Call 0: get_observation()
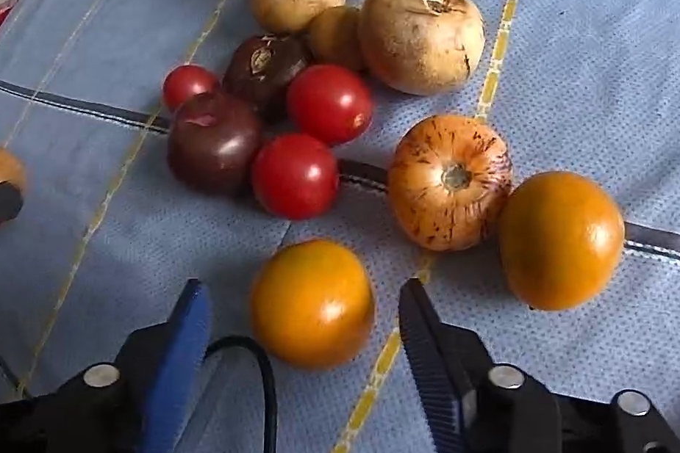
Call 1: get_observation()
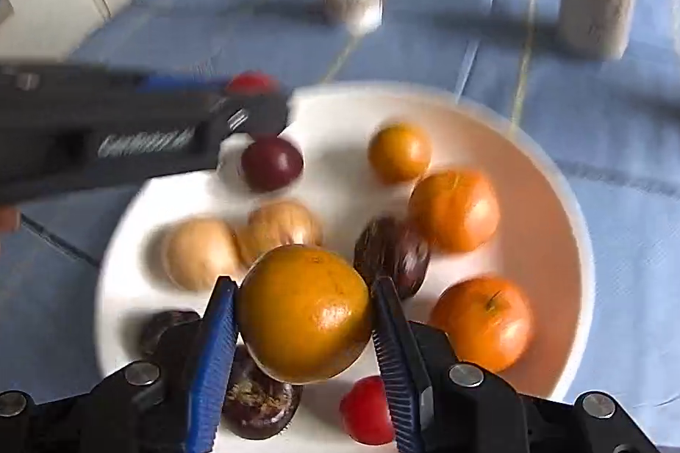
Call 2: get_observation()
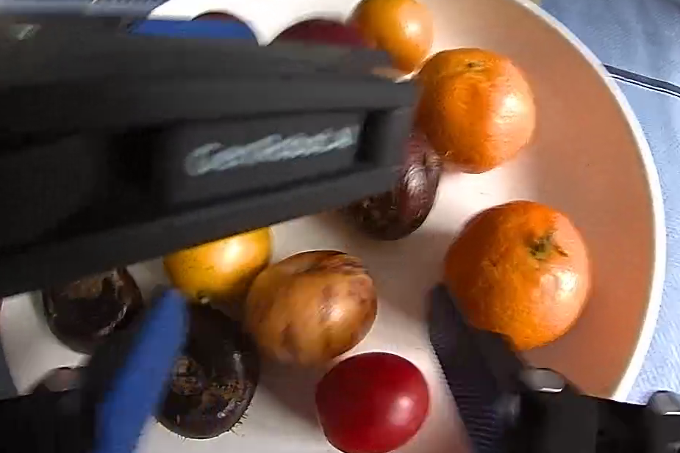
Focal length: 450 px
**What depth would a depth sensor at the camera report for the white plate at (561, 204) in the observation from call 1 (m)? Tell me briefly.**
Roughly 0.201 m.

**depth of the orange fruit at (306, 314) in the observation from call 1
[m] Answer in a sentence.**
That's 0.104 m.

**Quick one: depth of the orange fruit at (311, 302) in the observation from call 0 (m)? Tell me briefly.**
Around 0.116 m.

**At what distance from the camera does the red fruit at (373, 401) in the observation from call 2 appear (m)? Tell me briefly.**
Estimated at 0.107 m.

